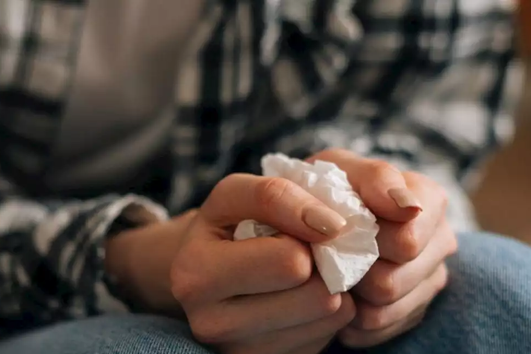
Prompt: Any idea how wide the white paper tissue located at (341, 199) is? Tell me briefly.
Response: Approximately 6cm.

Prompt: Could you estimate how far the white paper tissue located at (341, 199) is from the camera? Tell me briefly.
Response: Close to 47cm.

